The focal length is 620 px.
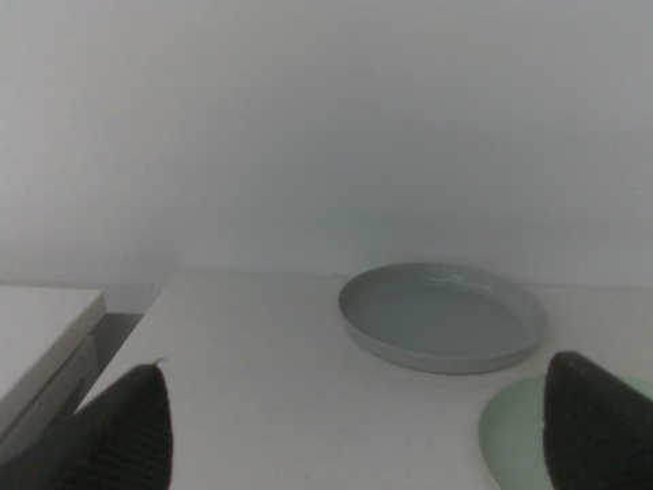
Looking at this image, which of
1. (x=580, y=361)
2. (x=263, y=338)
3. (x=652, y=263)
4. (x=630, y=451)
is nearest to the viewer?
(x=630, y=451)

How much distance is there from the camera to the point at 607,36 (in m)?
0.565

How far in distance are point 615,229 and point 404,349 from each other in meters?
0.269

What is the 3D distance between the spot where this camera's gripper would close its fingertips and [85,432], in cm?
5.0

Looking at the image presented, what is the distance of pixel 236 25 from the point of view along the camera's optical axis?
58.1 cm

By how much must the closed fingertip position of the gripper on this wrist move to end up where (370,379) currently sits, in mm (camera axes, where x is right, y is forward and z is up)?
(29, 366, -75)

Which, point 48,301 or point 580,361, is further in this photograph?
point 48,301

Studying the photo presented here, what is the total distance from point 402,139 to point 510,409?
283 millimetres

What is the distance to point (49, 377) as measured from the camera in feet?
1.691

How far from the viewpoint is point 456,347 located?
0.531 metres

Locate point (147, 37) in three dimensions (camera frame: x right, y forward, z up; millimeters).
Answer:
(-169, 589, 197)

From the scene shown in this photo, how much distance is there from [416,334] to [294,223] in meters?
0.182

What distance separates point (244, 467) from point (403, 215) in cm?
32.8

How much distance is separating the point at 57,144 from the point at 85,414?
0.600 meters

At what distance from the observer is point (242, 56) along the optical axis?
0.590 metres

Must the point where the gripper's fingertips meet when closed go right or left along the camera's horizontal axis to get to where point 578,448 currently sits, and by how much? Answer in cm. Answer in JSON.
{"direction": "right", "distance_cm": 3.7}

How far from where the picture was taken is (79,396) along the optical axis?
22.29 inches

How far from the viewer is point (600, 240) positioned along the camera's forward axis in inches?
24.88

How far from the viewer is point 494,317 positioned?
58.4 cm

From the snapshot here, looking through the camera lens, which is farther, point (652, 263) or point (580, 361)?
point (652, 263)

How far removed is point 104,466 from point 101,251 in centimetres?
62.3

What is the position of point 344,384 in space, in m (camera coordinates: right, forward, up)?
(0.014, 0.479, -0.108)

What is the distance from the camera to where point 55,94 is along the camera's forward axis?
614mm

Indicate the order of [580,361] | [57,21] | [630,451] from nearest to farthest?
1. [630,451]
2. [580,361]
3. [57,21]

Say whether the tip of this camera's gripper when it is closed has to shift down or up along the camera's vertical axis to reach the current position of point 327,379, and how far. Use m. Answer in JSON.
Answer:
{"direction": "down", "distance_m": 0.074}

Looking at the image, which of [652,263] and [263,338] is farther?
[652,263]

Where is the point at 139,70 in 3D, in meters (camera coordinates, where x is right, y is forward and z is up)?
(-0.180, 0.601, 0.169)
